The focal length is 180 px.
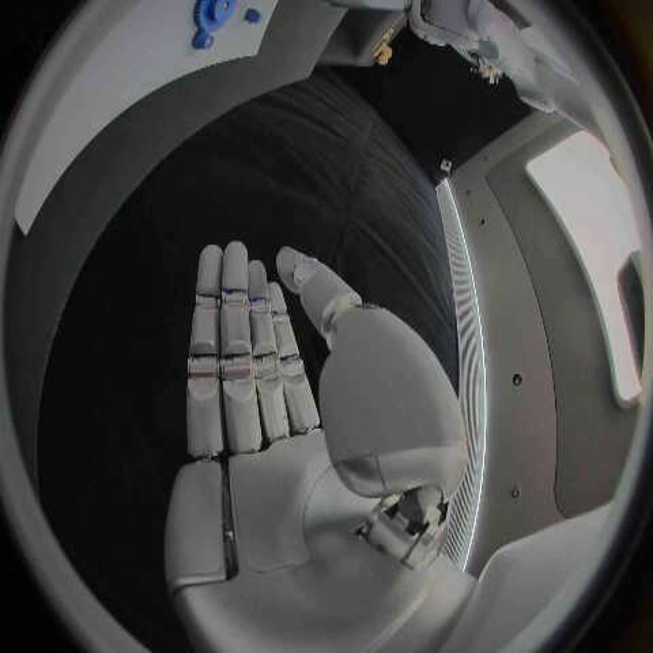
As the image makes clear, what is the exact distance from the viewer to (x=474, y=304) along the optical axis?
148.8 cm

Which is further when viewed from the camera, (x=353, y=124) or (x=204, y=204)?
(x=353, y=124)

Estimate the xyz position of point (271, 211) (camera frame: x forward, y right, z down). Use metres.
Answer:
(0.735, -0.219, -0.410)

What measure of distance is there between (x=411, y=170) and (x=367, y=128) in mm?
649

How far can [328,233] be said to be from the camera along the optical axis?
34.43 inches

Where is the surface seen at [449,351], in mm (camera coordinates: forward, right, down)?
(1398, 1143, 172)

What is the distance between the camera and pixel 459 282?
1620mm

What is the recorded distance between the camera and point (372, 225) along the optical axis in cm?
106.5

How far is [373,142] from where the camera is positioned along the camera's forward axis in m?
1.324

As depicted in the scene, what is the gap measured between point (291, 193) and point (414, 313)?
96.2cm

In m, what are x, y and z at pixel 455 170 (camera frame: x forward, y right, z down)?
(1.851, 1.923, -1.805)

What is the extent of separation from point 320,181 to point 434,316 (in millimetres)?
1161

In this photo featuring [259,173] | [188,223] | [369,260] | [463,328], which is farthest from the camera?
[463,328]

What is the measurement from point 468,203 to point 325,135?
1.922 metres

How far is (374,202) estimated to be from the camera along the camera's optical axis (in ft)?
3.711

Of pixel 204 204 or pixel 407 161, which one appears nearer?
pixel 204 204

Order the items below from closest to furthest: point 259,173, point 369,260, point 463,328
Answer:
1. point 259,173
2. point 369,260
3. point 463,328

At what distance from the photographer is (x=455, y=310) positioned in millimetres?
1589

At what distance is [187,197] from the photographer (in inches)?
21.46

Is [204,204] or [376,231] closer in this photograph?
[204,204]

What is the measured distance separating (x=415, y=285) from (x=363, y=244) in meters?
0.516

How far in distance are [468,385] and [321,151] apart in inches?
76.66

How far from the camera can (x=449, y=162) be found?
1813 mm
